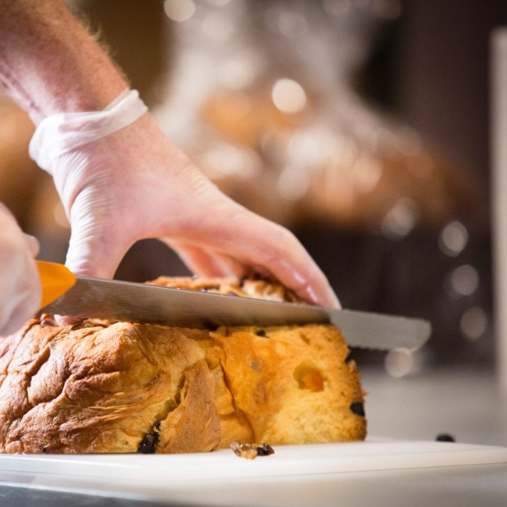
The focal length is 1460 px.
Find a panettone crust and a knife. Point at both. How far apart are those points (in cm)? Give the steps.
Panettone crust: at (152, 385), depth ≈ 73.1 cm
Knife: at (215, 308), depth ≈ 78.1 cm
Gap across the image ≈ 5.1 cm
Depth gap = 78.1 - 73.1 = 5.0 cm
Straight-line distance = √(gap across the image² + depth gap²) = √(5.1² + 5.0²) = 7.1 cm
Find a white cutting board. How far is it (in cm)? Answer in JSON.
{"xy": [168, 463], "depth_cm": 67.6}
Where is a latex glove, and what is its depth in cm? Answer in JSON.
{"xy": [159, 201], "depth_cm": 80.7}
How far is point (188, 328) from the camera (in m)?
0.787
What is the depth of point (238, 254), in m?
0.857
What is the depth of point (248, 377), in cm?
79.3
